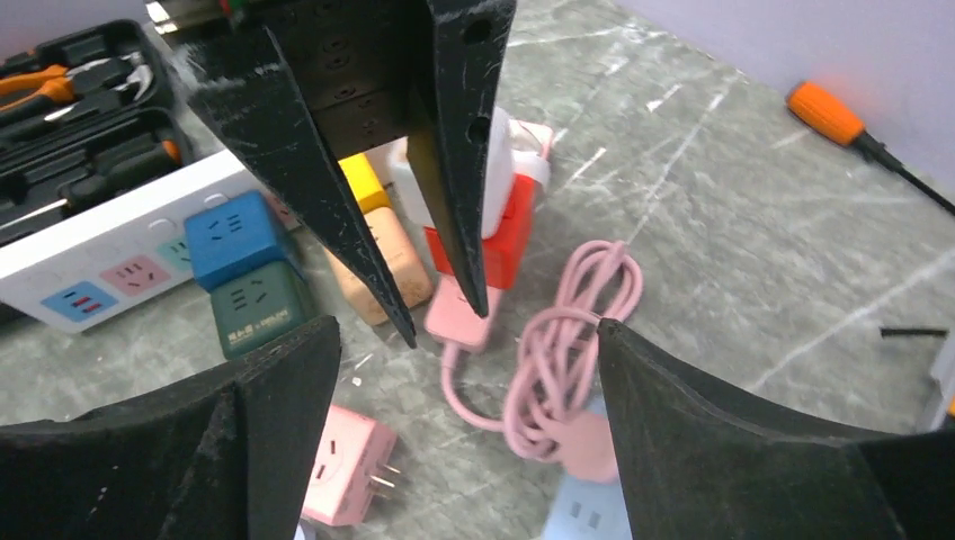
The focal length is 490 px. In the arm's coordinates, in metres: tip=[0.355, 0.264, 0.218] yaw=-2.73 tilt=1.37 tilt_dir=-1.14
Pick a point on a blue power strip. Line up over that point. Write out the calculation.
Blue power strip: pixel (588, 509)
Spot straight below the gripper: (500, 436)
Error right in the picture ≈ 0.049 m
Error up in the picture ≈ -0.044 m
Picture right, in the arm's axes = (cos(yaw), sin(yaw)) = (cos(-2.73), sin(-2.73)) = (-0.916, -0.400)
Picture up, in the arm's axes = (-sin(yaw), cos(yaw)) = (0.400, -0.916)
Move = error right × picture right + error up × picture up = 0.049 × (-0.916, -0.400) + (-0.044) × (0.400, -0.916) = (-0.062, 0.021) m
Goal = tip + move = (0.355, 0.264) + (-0.062, 0.021) = (0.293, 0.285) m
Distance to move = √((-0.062)² + 0.021²) = 0.065 m
Lined up to begin with (within 0.02 m)? 0.065 ≥ 0.02, so no
